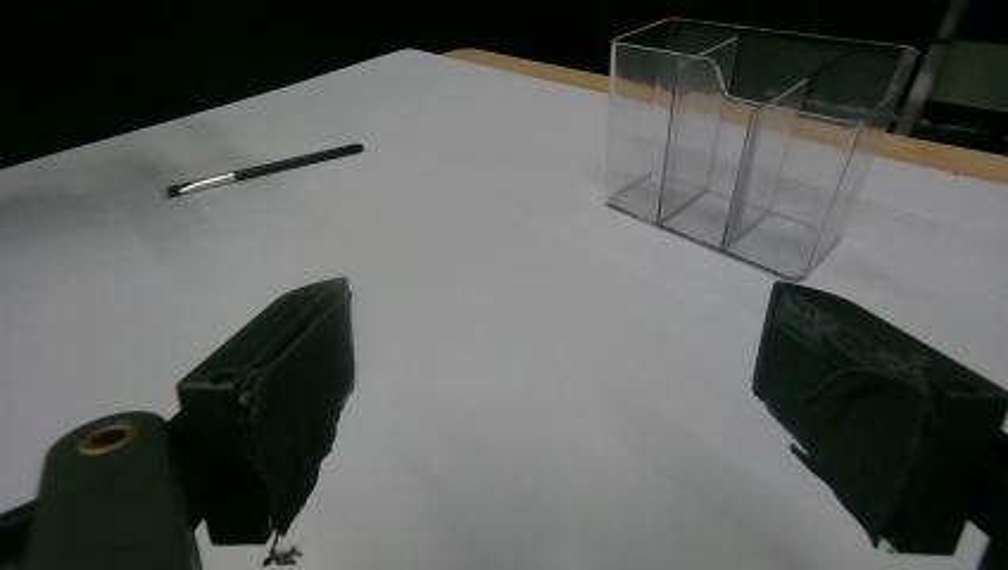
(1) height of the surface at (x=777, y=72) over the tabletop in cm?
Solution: 8.0
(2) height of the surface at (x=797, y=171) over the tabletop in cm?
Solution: 5.8
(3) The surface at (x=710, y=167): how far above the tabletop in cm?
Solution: 4.8
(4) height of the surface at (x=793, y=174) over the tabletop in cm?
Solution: 5.6
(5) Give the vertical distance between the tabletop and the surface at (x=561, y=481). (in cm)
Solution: 0.0
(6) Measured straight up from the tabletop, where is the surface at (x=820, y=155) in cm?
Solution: 6.7
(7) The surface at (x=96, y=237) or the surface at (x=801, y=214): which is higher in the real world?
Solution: surface at (x=801, y=214)
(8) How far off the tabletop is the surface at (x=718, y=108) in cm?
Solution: 7.9
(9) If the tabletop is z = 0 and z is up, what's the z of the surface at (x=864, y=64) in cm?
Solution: 9.0
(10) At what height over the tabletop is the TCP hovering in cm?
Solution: 10.0
